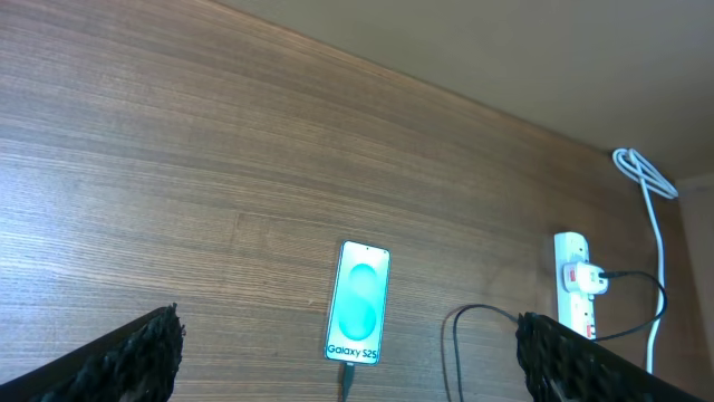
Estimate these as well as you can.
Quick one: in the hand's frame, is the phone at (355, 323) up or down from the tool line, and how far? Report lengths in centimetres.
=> Shift 26.2 cm down.
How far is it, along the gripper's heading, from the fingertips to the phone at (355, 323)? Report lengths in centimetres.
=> About 26.7 cm, forward only.
